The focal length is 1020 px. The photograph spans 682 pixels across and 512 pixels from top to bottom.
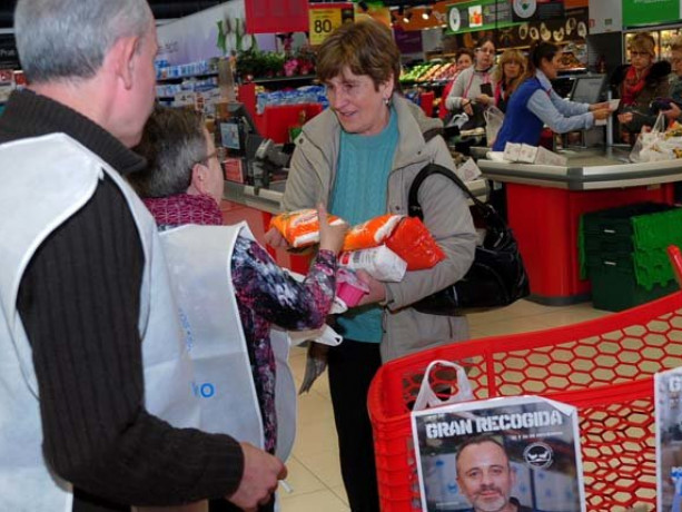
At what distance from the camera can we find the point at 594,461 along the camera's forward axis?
6.00 ft

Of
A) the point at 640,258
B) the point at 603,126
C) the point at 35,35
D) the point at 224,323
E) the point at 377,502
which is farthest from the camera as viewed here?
the point at 603,126

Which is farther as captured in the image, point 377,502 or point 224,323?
point 377,502

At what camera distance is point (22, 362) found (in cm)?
129

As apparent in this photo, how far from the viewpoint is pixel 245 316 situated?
1.94 m

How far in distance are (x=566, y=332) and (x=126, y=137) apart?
110 centimetres

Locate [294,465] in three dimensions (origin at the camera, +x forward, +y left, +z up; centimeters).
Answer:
(404, 18, -83)

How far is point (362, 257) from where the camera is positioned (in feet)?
7.82

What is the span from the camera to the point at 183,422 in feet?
4.73

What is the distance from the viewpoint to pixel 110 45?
1.33 metres

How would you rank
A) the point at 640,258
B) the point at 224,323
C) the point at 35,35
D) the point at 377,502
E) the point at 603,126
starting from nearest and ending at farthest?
the point at 35,35 → the point at 224,323 → the point at 377,502 → the point at 640,258 → the point at 603,126

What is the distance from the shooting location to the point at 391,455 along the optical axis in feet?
5.80

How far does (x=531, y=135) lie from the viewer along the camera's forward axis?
6.46 meters

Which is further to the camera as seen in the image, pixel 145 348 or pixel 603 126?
pixel 603 126

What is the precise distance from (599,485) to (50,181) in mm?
2163

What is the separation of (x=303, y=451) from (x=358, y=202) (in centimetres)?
175

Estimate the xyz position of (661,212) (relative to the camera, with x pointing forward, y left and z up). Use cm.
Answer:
(599, -191, 26)

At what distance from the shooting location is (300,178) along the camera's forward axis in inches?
111

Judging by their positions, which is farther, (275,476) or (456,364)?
(456,364)

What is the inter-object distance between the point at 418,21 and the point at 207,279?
1811cm

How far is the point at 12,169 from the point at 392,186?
1440 millimetres

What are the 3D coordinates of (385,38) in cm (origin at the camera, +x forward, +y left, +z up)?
(261, -11, 56)

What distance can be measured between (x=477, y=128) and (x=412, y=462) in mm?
7016
